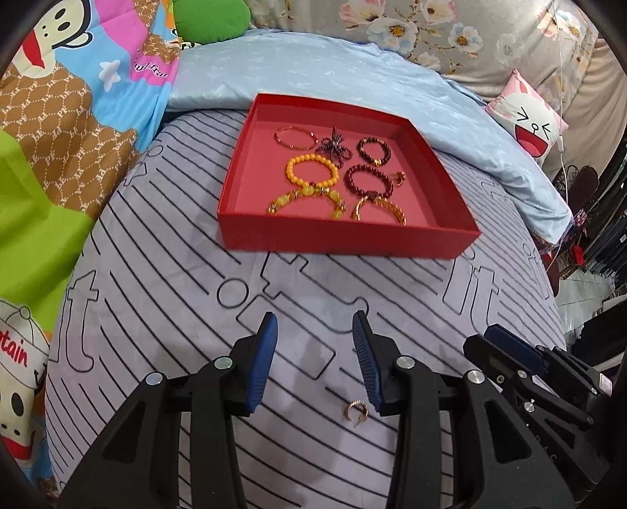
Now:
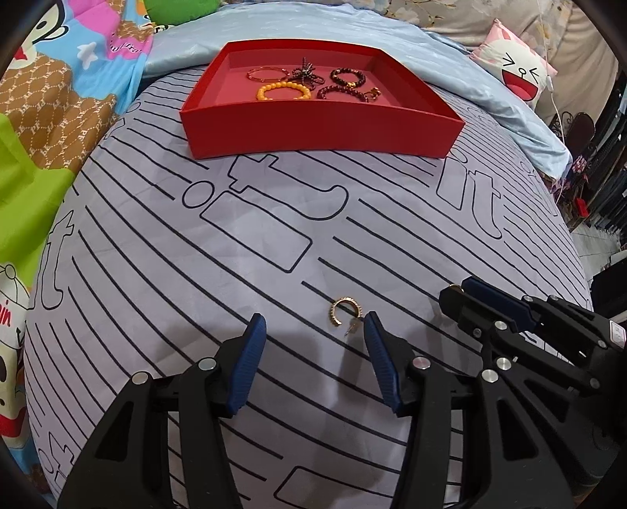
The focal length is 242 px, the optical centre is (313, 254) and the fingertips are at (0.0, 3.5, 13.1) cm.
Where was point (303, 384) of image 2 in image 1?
[320, 459]
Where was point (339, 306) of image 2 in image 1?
[353, 407]
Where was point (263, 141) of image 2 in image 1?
[296, 245]
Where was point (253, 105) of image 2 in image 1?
[290, 220]
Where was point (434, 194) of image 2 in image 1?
[440, 301]
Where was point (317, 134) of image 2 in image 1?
[347, 245]
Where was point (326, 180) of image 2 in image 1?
[350, 292]
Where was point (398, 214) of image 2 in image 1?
[408, 326]
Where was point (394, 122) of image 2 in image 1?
[417, 236]
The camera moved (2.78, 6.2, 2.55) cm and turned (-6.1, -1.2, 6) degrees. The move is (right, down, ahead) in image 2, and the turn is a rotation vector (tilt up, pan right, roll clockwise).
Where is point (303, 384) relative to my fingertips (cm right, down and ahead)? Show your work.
Match in image 1: (320, 459)
Lens distortion: too large to triangulate
Estimated depth ≈ 11.4 cm
Right of the camera ≈ -0.5 cm
Down from the camera ≈ 6.9 cm
From the fingertips = (right, down, depth) - fingertips = (-0.5, 6.9, 11.4) - (0.0, 3.5, 13.1) = (-0.5, 3.4, -1.7) cm
If I closed now, would that point be between the fingertips? no
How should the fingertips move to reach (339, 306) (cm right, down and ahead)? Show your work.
Match in image 1: (353, 407)
Lens distortion: too large to triangulate
Estimated depth ≈ 13.6 cm
Right of the camera = (x - centre x) × depth / focal length = (339 - 313) × 13.6 / 242 = 1.5 cm
Down from the camera = (y - centre y) × depth / focal length = (306 - 254) × 13.6 / 242 = 2.9 cm
From the fingertips = (right, down, depth) - fingertips = (1.5, 2.9, 13.6) - (0.0, 3.5, 13.1) = (1.5, -0.6, 0.5) cm
If I closed now, would that point be between the fingertips? maybe
